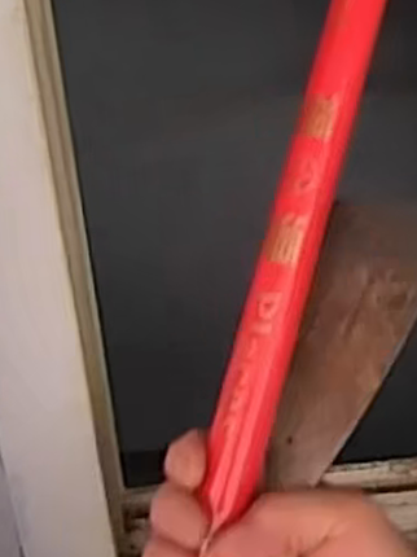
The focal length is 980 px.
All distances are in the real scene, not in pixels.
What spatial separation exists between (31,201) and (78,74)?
190.7 cm

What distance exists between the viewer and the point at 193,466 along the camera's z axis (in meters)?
0.380

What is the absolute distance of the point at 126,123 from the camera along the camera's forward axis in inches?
90.69

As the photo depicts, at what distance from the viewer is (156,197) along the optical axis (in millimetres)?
2396

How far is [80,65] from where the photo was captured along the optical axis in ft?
7.298

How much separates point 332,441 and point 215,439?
1.78 inches

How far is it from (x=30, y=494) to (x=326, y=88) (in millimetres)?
244

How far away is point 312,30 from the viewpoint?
207.9 centimetres

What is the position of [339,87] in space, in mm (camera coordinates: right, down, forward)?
(55, -80, 404)

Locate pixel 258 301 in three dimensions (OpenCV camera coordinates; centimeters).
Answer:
(1.9, 0.8, 39.1)

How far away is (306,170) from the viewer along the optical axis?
1.300 ft

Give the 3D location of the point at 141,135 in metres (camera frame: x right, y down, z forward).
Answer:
(-0.159, -0.341, 2.319)

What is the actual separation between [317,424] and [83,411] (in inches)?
4.54

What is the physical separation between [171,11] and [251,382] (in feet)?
6.135

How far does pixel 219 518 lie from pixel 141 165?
2.016 metres

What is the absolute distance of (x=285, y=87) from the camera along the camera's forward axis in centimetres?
218.3

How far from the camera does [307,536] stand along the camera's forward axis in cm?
37.5

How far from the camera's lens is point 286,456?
0.404 m
